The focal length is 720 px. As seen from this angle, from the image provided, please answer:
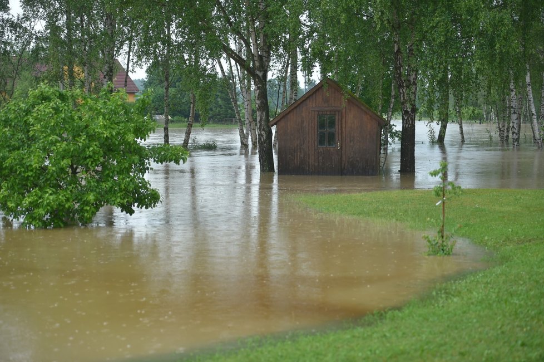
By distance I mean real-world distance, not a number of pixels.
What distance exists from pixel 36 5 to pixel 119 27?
8003 millimetres

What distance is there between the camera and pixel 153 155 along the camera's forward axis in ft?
52.3

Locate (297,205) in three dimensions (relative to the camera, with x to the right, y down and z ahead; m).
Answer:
(0.65, 0.62, 18.28)

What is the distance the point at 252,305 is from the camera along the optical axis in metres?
9.19

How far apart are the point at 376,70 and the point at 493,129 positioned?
50777 millimetres

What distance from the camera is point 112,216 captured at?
669 inches

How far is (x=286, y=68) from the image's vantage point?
34.9m

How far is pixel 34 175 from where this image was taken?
14.9m

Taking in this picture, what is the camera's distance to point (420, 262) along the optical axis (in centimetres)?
1151

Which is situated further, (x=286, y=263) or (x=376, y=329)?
(x=286, y=263)

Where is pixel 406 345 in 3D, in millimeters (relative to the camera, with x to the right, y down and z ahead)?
(1278, 1558, 6816)

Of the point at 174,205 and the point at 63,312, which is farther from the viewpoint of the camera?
the point at 174,205

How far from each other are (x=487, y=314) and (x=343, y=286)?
2673 millimetres

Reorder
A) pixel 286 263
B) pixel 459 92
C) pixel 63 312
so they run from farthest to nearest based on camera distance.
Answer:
pixel 459 92
pixel 286 263
pixel 63 312

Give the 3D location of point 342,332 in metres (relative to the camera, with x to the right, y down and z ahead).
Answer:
(0.77, 1.64, 7.77)

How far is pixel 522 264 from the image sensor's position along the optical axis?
34.0ft

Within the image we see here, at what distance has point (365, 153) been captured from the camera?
26.2 metres

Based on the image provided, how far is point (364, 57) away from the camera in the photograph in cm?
2867

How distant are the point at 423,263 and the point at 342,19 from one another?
12429 mm

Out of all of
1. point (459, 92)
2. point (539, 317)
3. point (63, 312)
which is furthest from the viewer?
point (459, 92)

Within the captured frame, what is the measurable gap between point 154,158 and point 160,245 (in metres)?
3.43

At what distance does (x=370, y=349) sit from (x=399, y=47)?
1970cm

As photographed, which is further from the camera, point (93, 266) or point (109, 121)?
point (109, 121)
